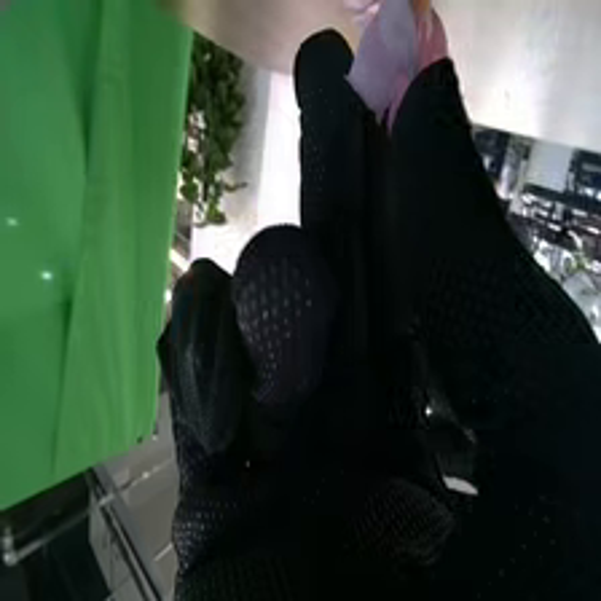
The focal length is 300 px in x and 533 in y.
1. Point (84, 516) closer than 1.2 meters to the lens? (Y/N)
N
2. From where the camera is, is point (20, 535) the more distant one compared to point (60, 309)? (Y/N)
Y
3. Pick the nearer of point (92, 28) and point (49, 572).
Point (92, 28)
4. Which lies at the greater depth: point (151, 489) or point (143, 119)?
Point (151, 489)
